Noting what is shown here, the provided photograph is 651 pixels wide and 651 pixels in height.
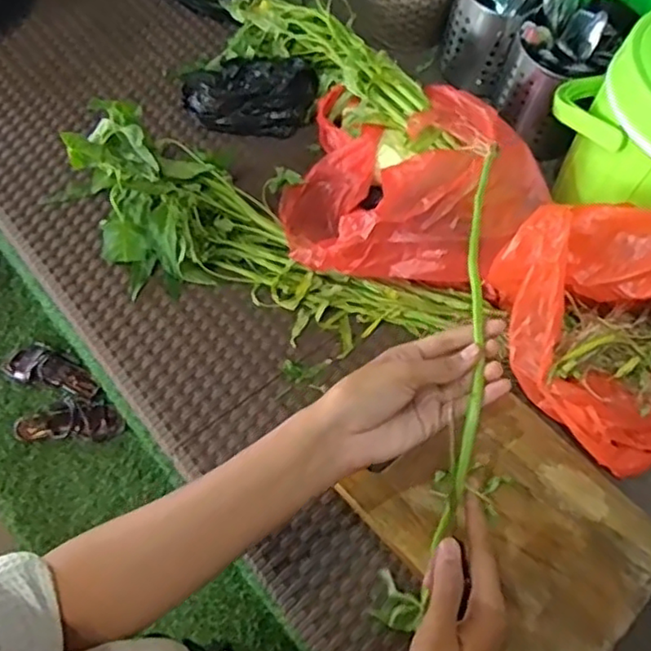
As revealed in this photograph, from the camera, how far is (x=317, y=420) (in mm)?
424

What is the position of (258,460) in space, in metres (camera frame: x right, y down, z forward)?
(-0.044, 0.088, 0.422)

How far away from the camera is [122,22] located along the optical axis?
38.17 inches

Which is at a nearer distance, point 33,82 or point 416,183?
point 416,183

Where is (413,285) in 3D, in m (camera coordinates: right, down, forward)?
(0.095, -0.043, 0.705)

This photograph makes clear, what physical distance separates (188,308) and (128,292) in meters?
0.067

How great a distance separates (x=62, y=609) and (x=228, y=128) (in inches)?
23.11

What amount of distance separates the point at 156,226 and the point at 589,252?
428 mm

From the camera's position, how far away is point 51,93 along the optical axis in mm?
860

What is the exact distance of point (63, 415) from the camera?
149.7 cm

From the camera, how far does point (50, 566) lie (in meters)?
0.413

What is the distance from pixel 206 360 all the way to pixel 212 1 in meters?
0.585

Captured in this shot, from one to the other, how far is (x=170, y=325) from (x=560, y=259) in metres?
0.393

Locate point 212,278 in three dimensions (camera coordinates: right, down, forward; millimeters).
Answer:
(-125, -52, 716)

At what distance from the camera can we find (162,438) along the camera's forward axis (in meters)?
0.636

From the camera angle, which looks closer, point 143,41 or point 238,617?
point 143,41

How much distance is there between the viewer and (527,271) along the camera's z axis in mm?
601

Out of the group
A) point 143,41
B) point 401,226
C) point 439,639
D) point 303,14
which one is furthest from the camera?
point 143,41

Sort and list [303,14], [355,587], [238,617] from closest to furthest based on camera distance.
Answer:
[355,587]
[303,14]
[238,617]

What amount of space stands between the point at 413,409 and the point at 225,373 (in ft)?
0.900

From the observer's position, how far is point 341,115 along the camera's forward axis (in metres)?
0.765

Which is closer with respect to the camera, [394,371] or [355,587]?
[394,371]

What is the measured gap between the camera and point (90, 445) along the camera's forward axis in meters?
1.485
